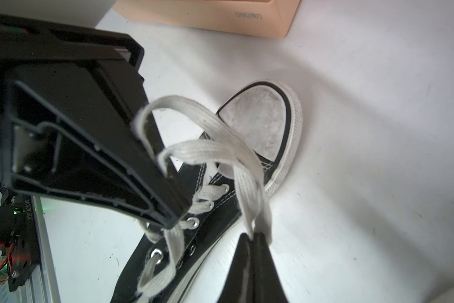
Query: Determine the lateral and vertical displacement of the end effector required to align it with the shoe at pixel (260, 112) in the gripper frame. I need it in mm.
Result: right by 9, up by 42
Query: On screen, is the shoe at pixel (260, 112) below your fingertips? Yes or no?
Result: no
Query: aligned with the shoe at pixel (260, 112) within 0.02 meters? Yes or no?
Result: no
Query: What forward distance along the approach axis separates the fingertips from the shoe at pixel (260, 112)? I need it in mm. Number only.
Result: 71
